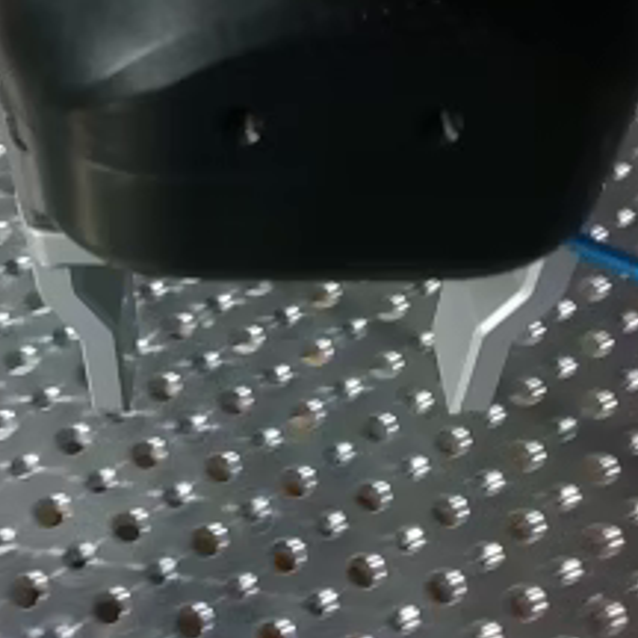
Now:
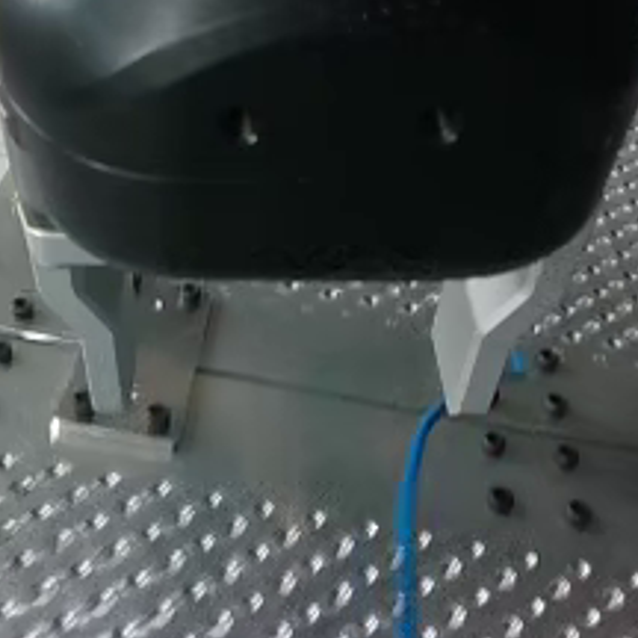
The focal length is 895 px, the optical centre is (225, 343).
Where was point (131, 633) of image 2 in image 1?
out of view
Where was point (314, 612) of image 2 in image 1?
out of view
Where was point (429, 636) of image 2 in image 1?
out of view
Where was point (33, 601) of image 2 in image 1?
out of view
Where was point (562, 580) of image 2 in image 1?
out of view
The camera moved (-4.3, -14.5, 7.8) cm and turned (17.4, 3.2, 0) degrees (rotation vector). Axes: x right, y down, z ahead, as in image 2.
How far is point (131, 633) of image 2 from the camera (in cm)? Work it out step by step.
Match in image 1: out of view, so can't triangulate
Estimated depth ≈ 29.4 cm
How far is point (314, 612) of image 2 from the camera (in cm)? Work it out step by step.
Match in image 1: out of view, so can't triangulate
Estimated depth ≈ 30.8 cm
